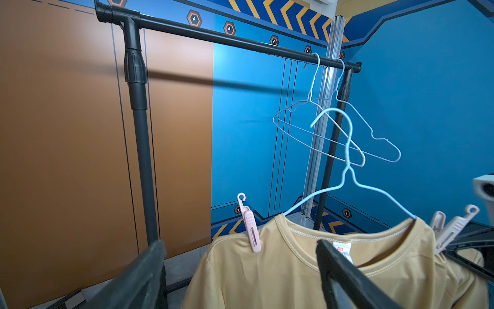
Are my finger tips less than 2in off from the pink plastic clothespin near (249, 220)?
no

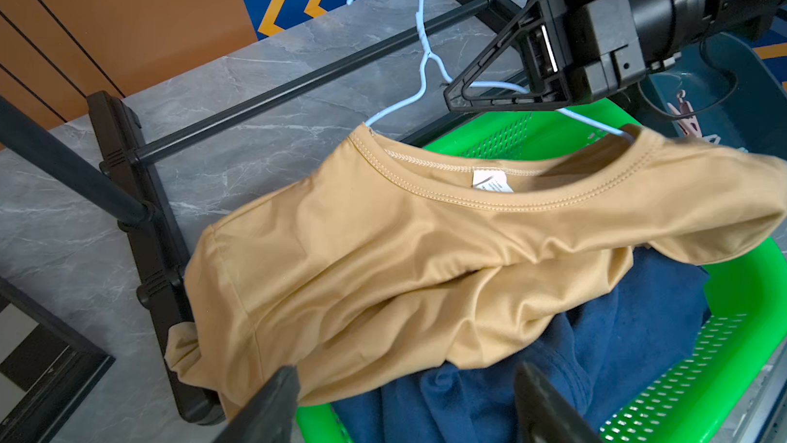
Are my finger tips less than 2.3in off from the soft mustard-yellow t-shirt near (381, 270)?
no

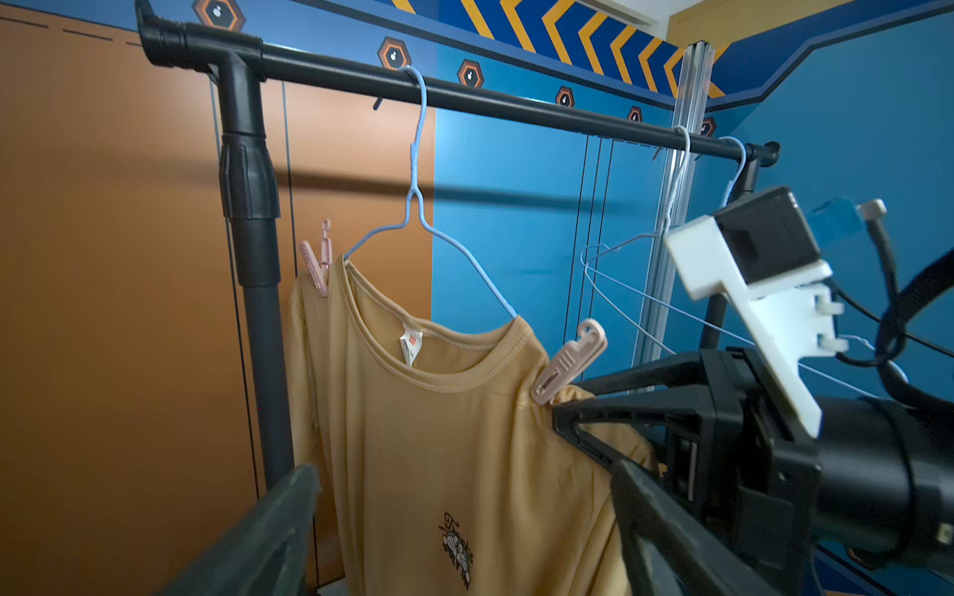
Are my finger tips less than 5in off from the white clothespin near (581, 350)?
yes

